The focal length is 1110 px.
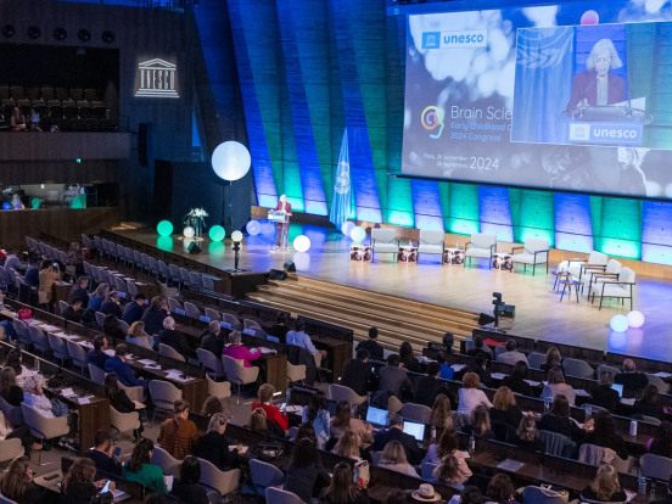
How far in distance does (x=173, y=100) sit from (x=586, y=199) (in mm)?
11922

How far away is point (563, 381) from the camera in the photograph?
11.8 meters

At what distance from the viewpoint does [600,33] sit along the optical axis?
20328mm

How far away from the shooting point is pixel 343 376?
12.7 m

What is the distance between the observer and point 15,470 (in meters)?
7.75

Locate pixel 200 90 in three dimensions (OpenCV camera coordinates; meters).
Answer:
(-3.71, -4.40, 30.22)

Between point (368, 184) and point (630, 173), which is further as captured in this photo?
point (368, 184)

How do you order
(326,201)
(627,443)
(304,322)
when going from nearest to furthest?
(627,443) → (304,322) → (326,201)

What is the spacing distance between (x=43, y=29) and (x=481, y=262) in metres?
12.3

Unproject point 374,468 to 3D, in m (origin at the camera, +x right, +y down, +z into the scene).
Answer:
(0.30, 1.70, 8.79)

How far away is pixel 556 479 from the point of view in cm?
897

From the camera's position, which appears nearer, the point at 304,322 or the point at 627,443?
the point at 627,443

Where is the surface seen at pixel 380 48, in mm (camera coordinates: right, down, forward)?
(983, -4558, 25034)

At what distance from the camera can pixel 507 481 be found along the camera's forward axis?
780 cm

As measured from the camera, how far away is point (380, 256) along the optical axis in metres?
23.3

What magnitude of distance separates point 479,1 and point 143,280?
8.77m

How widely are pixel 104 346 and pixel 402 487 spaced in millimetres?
5187

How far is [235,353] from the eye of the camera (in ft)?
44.0

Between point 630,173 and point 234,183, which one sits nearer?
point 630,173

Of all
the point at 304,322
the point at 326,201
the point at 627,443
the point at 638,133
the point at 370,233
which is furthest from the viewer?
the point at 326,201

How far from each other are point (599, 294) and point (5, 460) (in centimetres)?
1184

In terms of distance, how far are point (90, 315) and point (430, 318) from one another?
533 cm

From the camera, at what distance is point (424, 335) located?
17023mm
